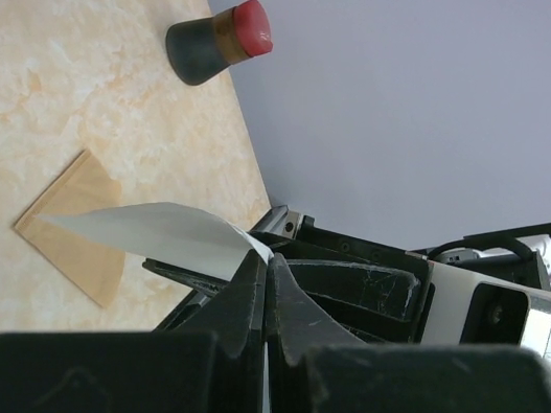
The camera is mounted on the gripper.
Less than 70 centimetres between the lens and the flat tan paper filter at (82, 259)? Yes
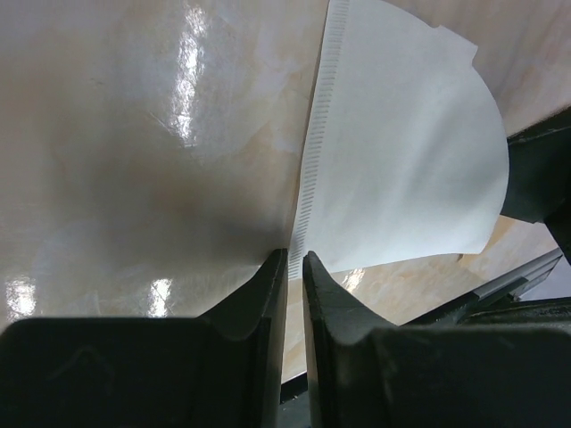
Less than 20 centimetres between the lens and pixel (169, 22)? Yes
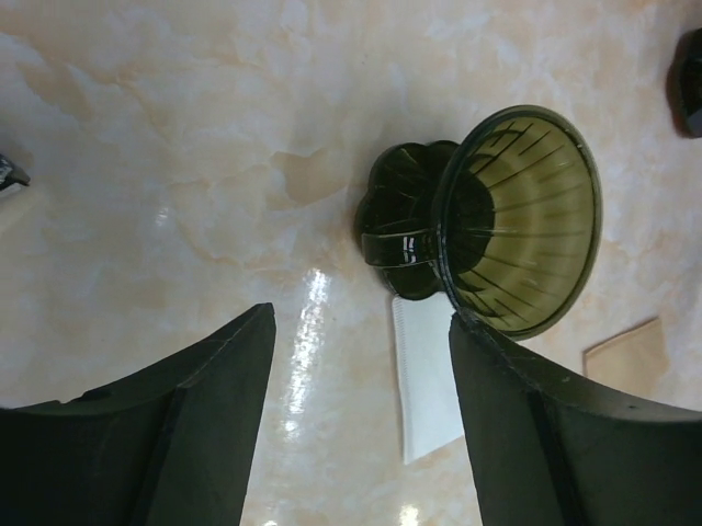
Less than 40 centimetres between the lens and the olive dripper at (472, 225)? Yes
